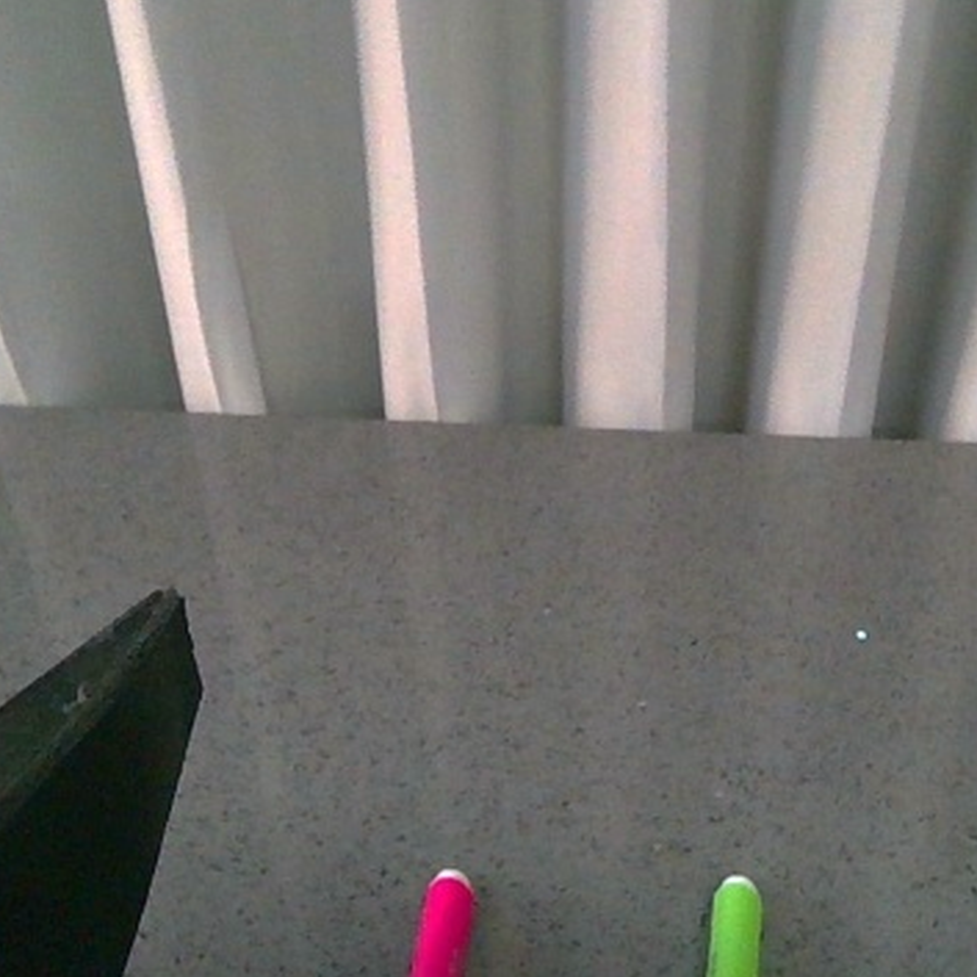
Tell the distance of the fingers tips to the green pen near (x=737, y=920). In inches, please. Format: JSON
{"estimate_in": 12.0}
